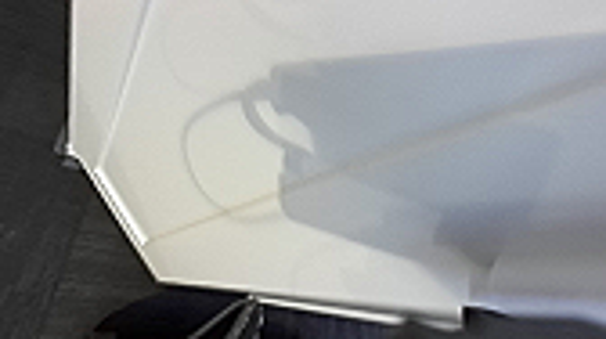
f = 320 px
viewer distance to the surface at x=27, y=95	81.2cm
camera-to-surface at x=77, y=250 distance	78.2cm
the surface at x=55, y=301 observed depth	73.6cm
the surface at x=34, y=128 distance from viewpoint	80.6cm
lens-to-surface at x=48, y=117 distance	82.4cm
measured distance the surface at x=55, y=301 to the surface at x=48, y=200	23.9cm
